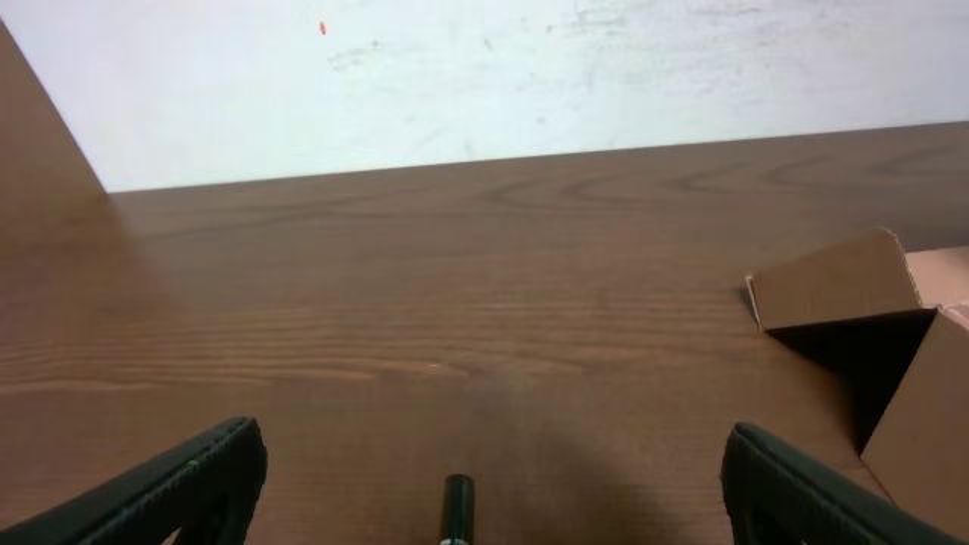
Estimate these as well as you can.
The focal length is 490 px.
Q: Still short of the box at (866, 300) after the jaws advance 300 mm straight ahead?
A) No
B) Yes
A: A
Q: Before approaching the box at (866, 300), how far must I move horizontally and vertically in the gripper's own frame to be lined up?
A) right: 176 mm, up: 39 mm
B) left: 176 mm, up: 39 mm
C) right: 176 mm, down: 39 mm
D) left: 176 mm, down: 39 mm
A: C
